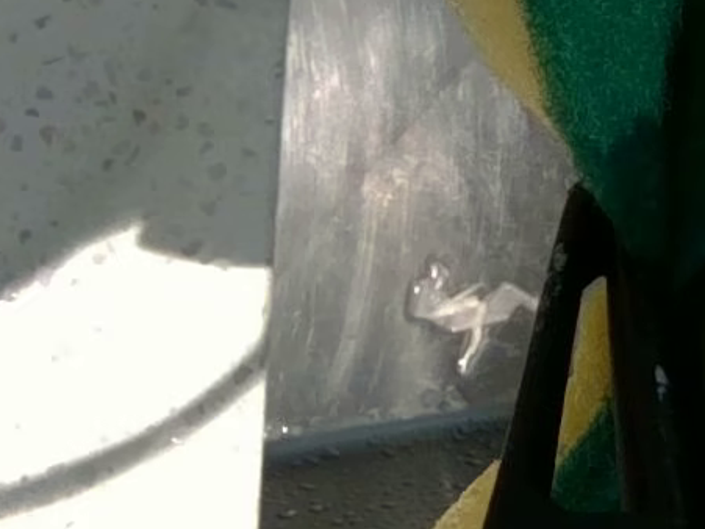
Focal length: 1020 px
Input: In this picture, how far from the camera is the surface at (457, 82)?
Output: It's roughly 18.9 in from the lens.
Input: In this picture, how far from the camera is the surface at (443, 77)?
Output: It's roughly 18.8 in from the lens.
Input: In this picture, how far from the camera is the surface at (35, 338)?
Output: It's roughly 7.9 in from the lens.
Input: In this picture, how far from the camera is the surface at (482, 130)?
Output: It's roughly 19.4 in from the lens.
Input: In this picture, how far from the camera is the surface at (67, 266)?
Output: It's roughly 7.9 in from the lens.
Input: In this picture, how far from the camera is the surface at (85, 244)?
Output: It's roughly 7.9 in from the lens.
